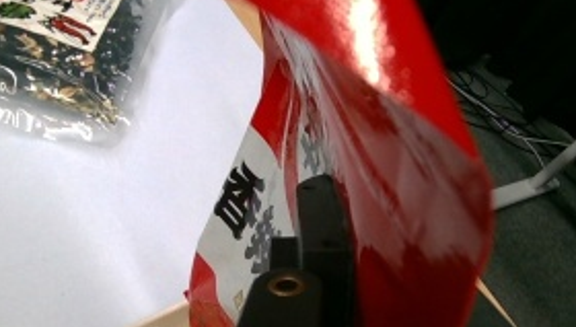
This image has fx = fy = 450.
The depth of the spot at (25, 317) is 0.259 m.
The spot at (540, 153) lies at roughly 1.771 m from the camera.
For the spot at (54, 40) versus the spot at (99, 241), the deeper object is the spot at (54, 40).
